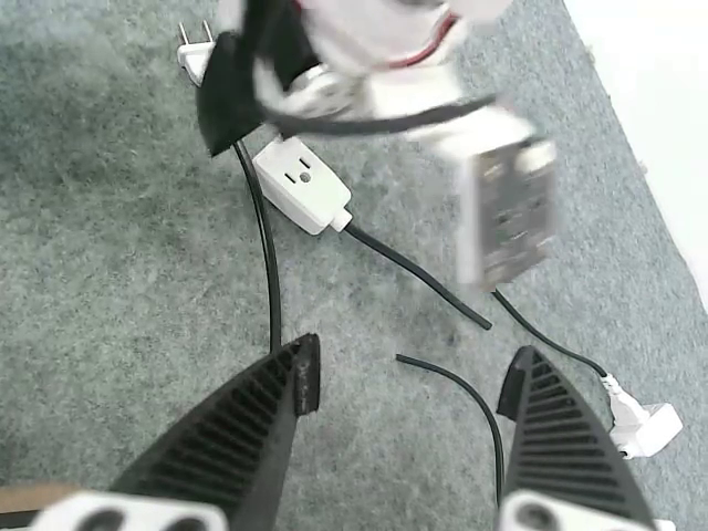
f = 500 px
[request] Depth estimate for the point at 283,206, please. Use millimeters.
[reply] ~259 mm.
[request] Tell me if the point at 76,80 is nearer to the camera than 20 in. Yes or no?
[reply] Yes.
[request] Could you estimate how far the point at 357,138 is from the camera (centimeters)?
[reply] ~31 cm.
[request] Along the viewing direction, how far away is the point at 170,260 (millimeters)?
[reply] ~233 mm.
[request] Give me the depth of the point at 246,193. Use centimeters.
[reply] ~26 cm.
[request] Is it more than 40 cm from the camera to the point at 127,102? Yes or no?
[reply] No.
